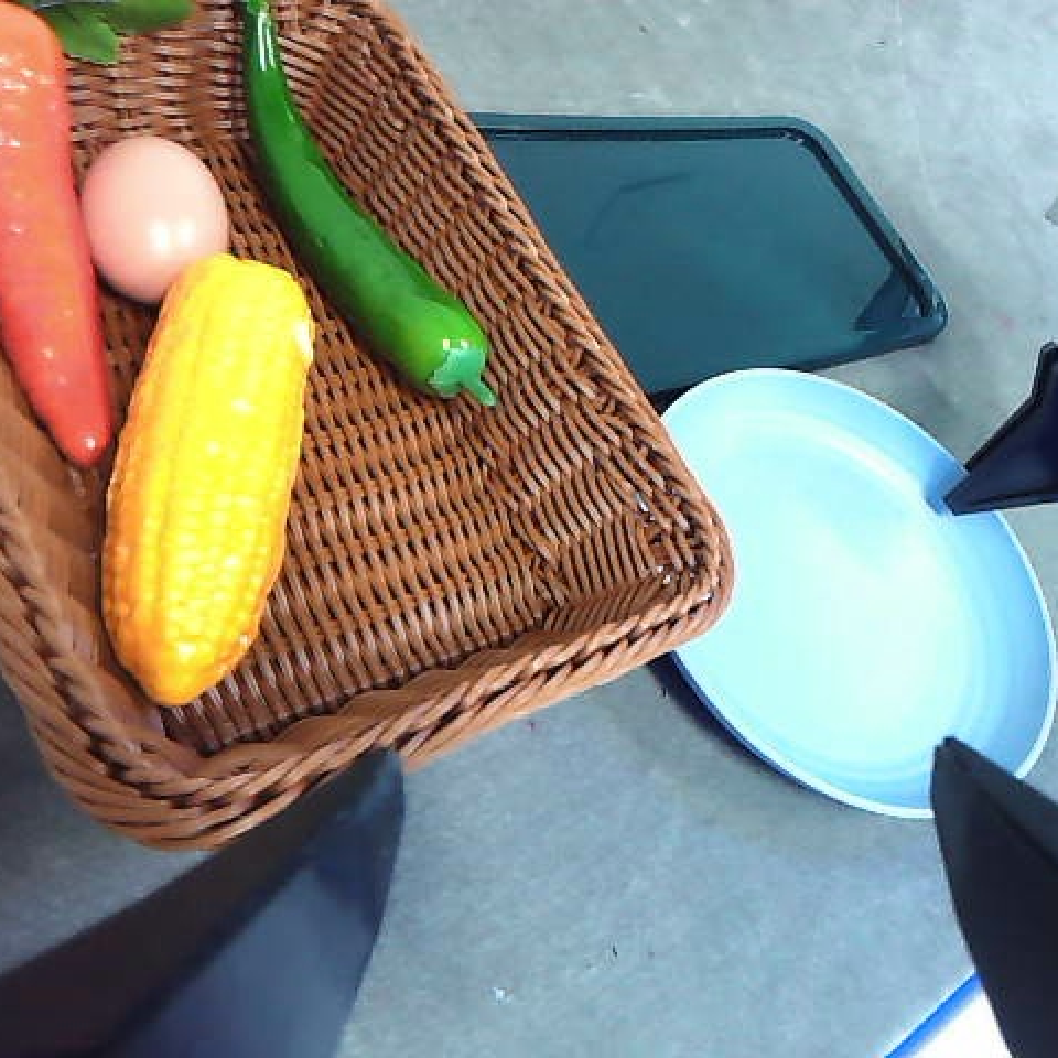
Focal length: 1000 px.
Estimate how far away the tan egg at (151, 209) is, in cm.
31.2
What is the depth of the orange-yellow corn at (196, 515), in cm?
29.1
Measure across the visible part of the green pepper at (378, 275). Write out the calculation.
True size ≈ 14.4 cm
Opposite edges: (245, 69), (455, 393)
Size in the image = √((455 - 245)² + (393 - 69)²) = 386 px
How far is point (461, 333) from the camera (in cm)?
33.8
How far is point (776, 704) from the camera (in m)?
0.38
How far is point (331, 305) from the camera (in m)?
0.37
